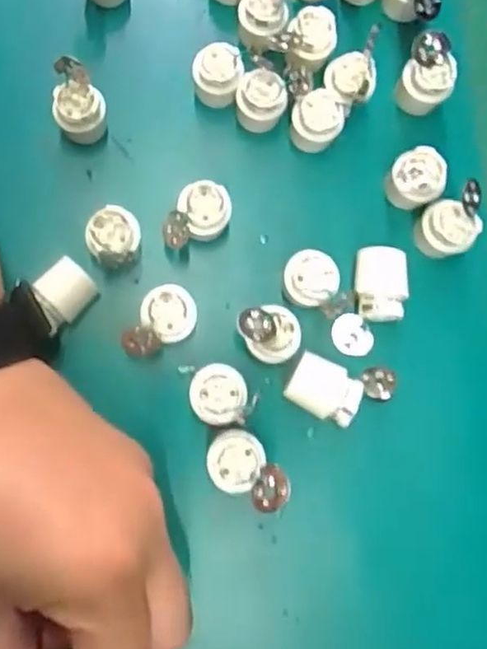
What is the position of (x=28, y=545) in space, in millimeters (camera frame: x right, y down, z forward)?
(-62, 62, 198)

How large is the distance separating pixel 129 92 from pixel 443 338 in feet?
0.582

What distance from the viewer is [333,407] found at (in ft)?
0.865

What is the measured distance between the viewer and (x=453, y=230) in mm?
266

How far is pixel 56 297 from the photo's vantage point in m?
0.256

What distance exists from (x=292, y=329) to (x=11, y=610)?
13.1 cm

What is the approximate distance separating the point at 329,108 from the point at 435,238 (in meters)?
0.069

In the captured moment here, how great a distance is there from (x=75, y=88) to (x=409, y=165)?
14.1 cm

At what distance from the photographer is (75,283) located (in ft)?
0.846

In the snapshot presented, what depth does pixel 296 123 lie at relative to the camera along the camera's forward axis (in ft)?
0.881

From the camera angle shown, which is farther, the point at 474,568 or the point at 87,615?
the point at 474,568

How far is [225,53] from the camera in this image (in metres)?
0.264

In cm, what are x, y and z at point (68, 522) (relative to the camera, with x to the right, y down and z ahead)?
(-5.1, 5.6, 19.9)

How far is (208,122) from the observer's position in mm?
289

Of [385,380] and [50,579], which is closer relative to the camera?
[50,579]

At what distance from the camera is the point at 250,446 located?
0.835ft

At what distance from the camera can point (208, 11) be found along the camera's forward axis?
294mm

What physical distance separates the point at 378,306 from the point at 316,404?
46 mm

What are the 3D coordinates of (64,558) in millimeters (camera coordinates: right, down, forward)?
(-51, 65, 198)

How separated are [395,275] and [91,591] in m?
0.156

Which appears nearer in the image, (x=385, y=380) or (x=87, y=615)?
(x=87, y=615)
